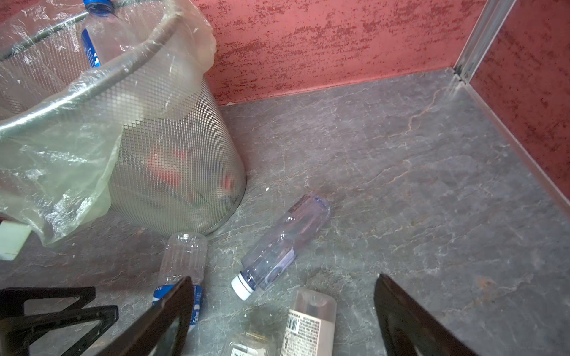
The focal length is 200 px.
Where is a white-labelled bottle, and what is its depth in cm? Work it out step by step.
Pixel: (278, 247)
Edge pixels: (237, 293), (322, 198)
Span in pixels = √((322 − 237)² + (293 − 198)²) = 127 px
Physical span ≈ 18.0 cm
Depth = focal length × physical span ÷ span in pixels = 200 × 18.0 ÷ 127 = 28.3 cm
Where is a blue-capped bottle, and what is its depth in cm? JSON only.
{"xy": [187, 245], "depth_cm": 34.5}
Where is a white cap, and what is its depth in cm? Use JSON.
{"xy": [240, 286], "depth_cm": 28.1}
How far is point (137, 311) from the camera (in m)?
0.329
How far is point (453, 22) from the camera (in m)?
0.446
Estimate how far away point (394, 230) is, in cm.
32.1
